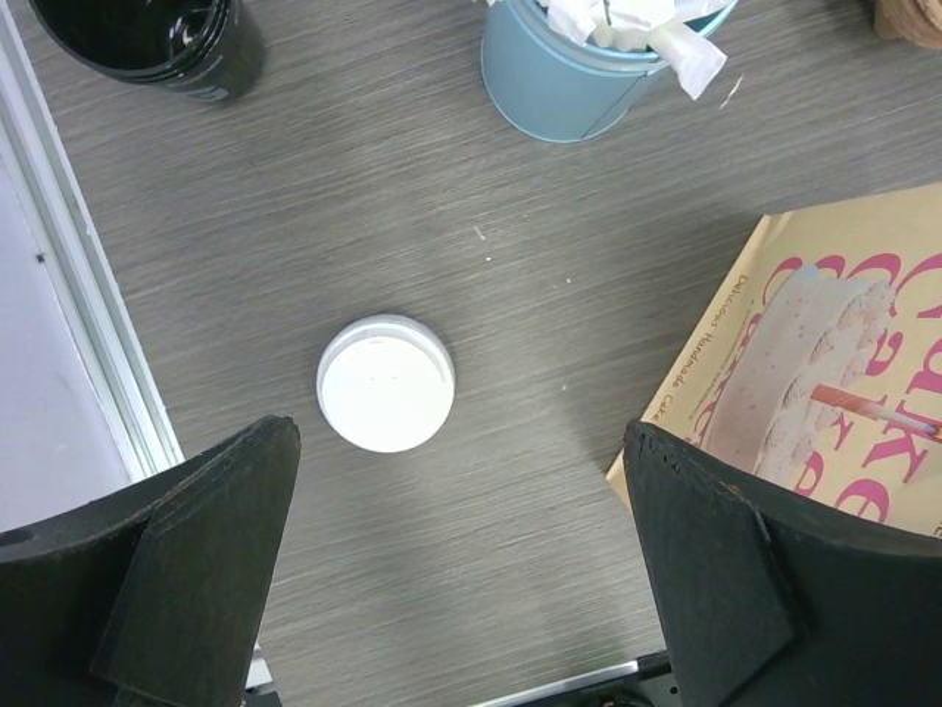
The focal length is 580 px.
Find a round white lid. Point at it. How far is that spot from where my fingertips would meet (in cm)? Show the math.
Where the fingertips would meet: at (459, 427), depth ≈ 14.9 cm
Round white lid: at (384, 383), depth ≈ 36.7 cm
Forward = object depth - fingertip depth = 36.7 - 14.9 = 21.8 cm
Right of the fingertips ≈ -5.2 cm
Down from the fingertips ≈ -0.1 cm
Straight-line distance = √(forward² + right² + down²) = √(21.8² + (-5.2)² + (-0.1)²) = 22.4 cm
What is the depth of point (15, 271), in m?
0.398
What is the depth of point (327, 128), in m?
0.372
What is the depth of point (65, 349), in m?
0.419
